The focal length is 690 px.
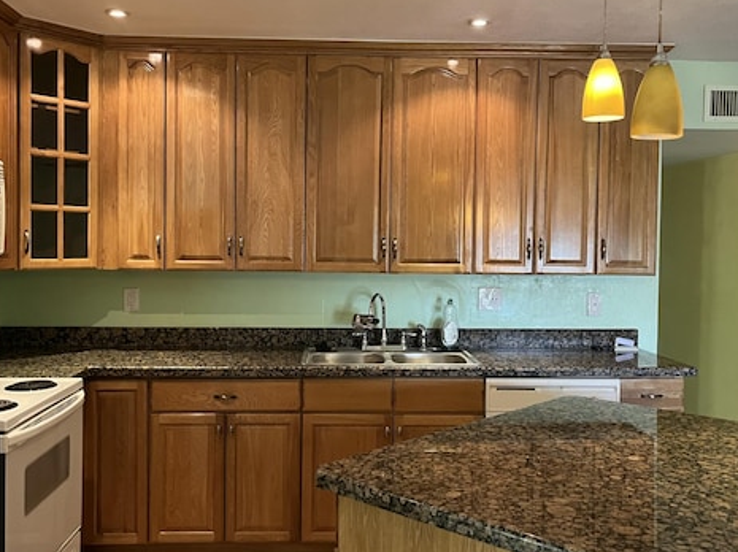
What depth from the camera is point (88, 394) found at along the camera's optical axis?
2992 mm

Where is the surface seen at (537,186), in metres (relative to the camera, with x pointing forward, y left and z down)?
(3.39, -0.82, -0.44)

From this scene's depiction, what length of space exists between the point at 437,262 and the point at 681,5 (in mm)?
1501

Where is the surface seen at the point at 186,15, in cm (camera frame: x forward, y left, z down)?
(291, 79, -112)

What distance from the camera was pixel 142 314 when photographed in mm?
3572

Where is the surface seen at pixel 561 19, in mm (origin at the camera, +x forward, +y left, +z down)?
(2960, -823, -1101)

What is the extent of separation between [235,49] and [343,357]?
160 centimetres

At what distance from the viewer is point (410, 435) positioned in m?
3.09

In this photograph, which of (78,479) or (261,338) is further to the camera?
(261,338)

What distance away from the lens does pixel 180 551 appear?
3.12 metres

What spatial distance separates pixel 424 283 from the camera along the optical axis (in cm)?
367

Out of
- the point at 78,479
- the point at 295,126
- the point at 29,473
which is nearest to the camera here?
the point at 29,473

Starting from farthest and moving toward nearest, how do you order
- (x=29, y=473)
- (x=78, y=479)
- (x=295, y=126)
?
(x=295, y=126)
(x=78, y=479)
(x=29, y=473)

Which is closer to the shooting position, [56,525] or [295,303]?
[56,525]

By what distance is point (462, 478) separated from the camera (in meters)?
1.52

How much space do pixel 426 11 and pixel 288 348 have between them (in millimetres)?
1776

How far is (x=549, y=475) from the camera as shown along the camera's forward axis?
156cm

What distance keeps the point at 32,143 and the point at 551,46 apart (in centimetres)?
246

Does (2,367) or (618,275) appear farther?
(618,275)

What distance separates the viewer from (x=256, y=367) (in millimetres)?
3044

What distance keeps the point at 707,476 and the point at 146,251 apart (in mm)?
2564

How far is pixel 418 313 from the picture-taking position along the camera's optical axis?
367 cm

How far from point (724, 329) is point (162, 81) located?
4.12 metres
